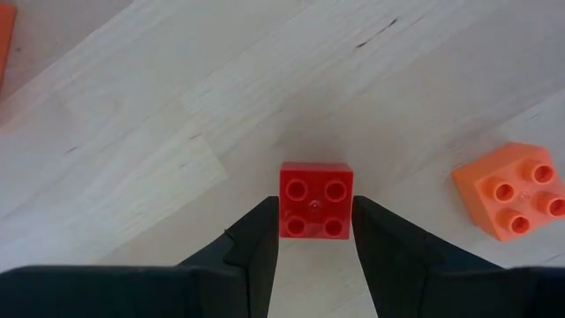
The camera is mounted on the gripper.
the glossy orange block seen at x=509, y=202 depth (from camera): 124 millimeters.
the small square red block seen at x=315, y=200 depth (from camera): 123 millimeters.
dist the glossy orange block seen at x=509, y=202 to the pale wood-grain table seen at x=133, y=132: 178 millimeters.
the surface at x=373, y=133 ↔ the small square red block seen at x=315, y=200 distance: 44 millimeters.
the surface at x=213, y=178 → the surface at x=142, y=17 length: 82 millimeters.
